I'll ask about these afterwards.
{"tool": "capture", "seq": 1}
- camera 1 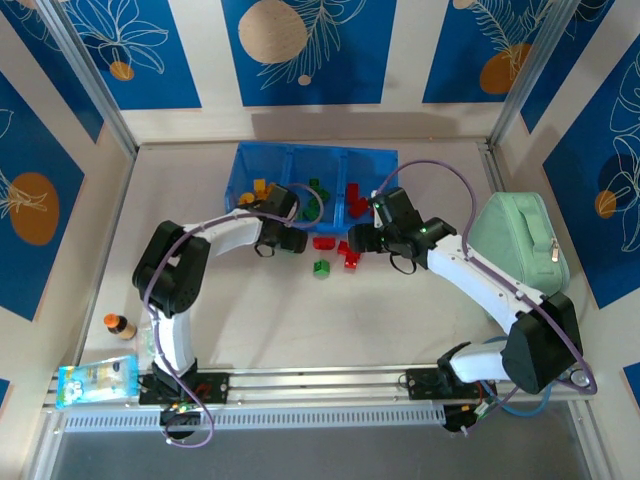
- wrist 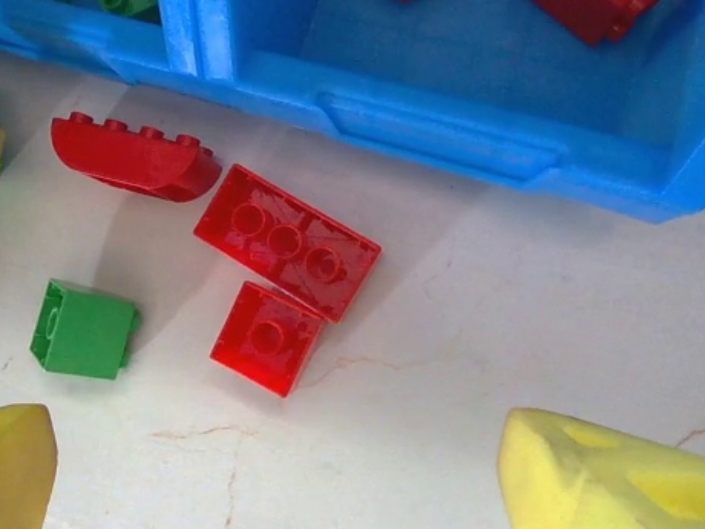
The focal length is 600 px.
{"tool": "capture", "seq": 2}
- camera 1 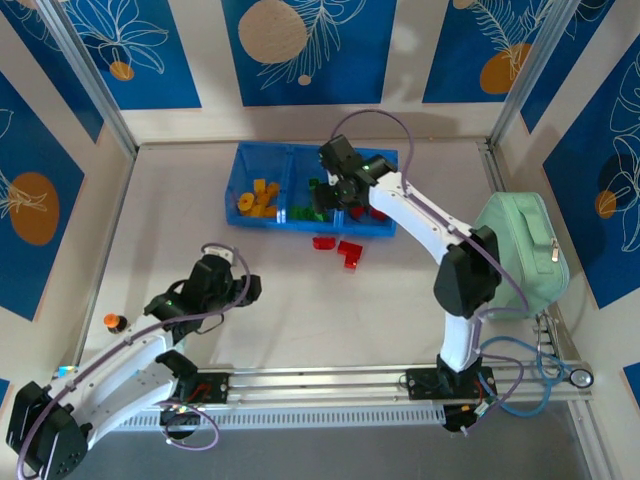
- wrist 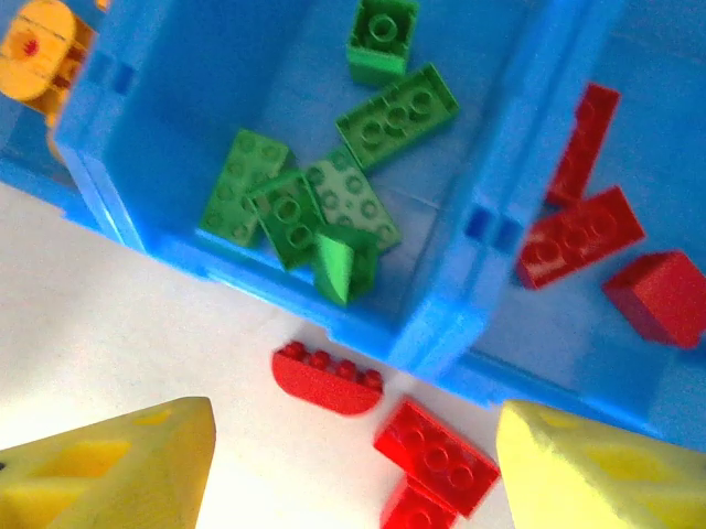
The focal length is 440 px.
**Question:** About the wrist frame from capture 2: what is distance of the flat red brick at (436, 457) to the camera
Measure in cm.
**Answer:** 23.4

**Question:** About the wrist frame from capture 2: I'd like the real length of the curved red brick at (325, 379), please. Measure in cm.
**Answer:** 6.2

